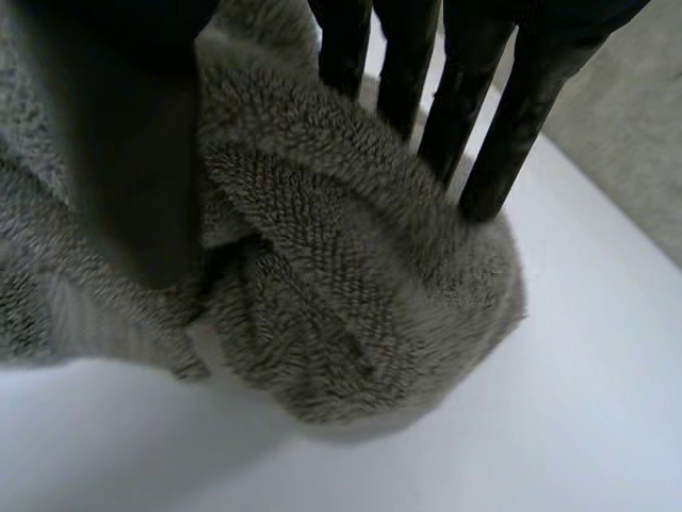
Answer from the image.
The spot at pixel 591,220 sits 47 centimetres from the camera.
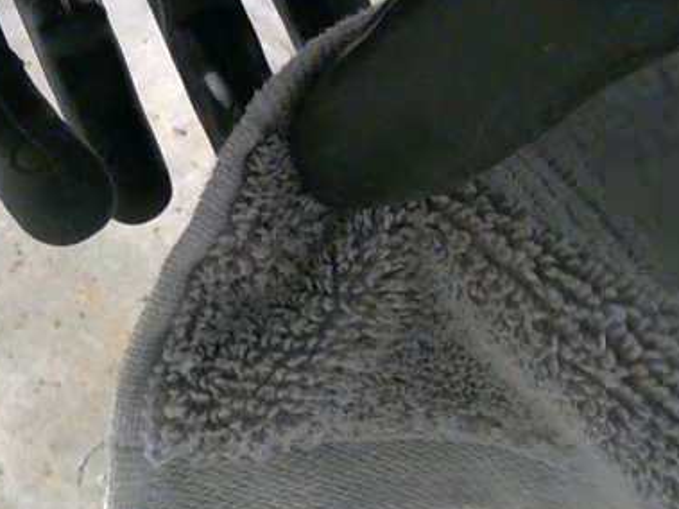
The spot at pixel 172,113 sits 67 centimetres from the camera.
